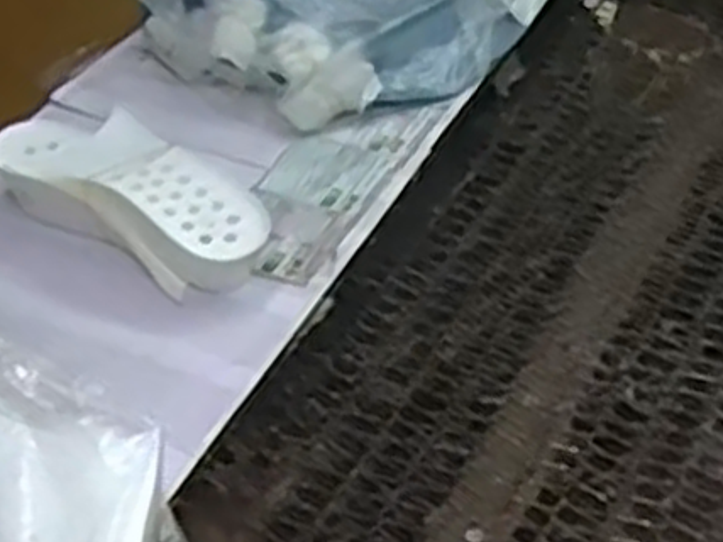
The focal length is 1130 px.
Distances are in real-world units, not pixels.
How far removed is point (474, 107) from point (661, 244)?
0.208 meters

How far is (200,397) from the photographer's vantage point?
66.6 cm

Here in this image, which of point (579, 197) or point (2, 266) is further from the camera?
point (579, 197)

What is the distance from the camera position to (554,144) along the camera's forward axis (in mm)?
923

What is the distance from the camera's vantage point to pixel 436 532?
0.678 metres

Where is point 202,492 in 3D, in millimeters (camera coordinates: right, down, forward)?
(-96, 135, 712)

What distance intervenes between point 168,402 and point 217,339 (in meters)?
0.098

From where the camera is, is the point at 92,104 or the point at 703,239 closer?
the point at 703,239

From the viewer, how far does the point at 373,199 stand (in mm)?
815

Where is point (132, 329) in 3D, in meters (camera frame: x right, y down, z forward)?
(-0.145, 0.037, 0.745)

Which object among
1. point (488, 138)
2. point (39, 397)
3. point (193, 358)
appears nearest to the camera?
point (39, 397)

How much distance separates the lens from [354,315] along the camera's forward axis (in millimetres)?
808

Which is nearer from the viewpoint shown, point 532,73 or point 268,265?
point 268,265

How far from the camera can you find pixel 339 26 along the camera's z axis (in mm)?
870

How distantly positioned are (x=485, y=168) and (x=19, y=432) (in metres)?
0.502

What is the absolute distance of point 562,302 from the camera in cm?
80.8

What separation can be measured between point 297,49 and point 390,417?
0.289 metres

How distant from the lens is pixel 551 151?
920 millimetres

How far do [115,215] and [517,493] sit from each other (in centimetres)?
32.2

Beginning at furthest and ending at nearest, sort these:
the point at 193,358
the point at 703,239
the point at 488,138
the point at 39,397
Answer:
the point at 488,138, the point at 703,239, the point at 193,358, the point at 39,397

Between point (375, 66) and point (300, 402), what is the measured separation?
27.1cm

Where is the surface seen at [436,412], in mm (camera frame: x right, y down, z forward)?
(50, 92, 746)

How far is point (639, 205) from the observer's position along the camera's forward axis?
87.0 centimetres
